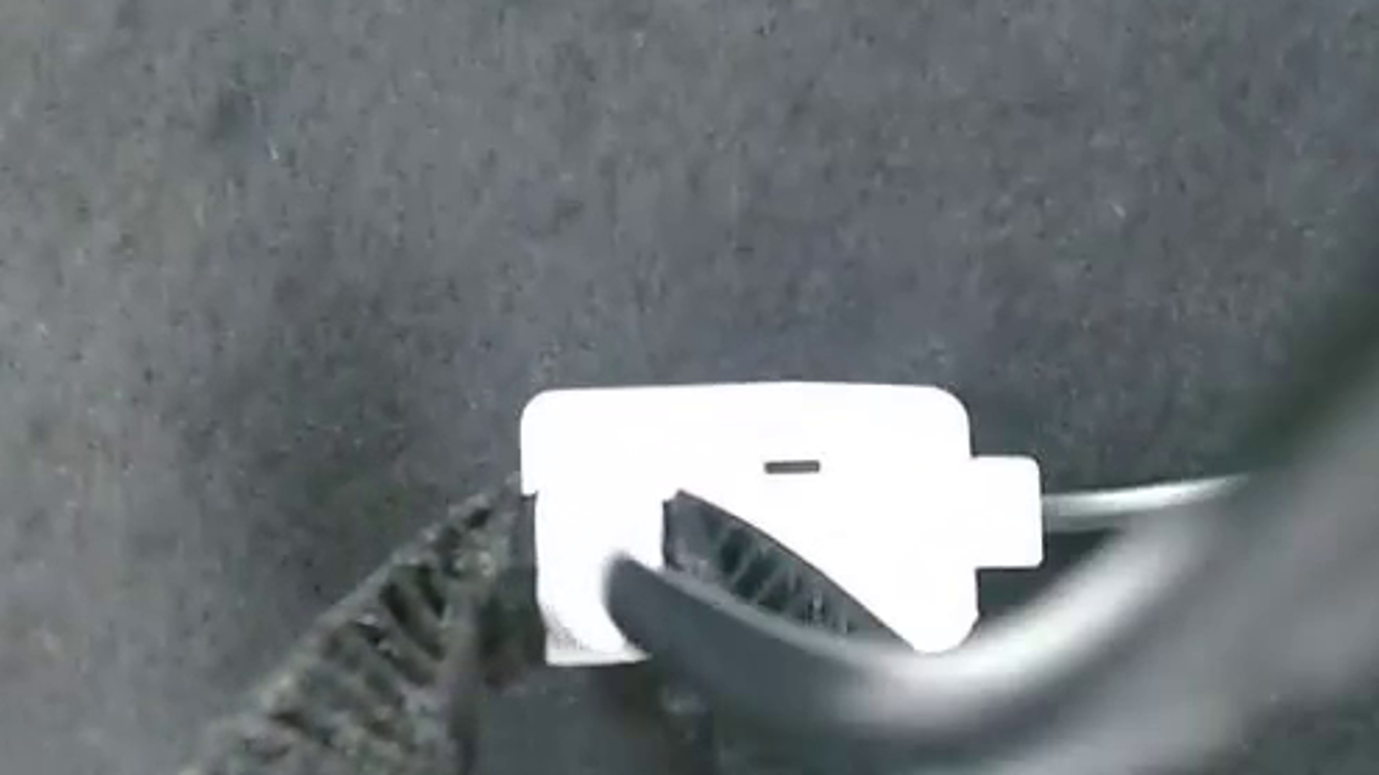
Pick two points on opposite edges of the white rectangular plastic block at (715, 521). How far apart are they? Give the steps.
True size ~ 5.0 cm
Endpoints: (537, 528), (1041, 510)
Apparent size = sqrt((1041 - 537)**2 + (528 - 510)**2) = 504 px
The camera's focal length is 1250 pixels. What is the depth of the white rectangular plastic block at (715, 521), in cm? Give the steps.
Distance from the camera = focal length * true size / apparent size = 1250 * 5.0 / 504 = 12.4 cm
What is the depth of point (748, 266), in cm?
13.2
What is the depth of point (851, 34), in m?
0.129
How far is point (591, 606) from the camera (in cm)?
12.5
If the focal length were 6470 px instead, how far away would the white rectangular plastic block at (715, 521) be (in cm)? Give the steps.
Distance from the camera = focal length * true size / apparent size = 6470 * 5.0 / 504 = 64.2 cm
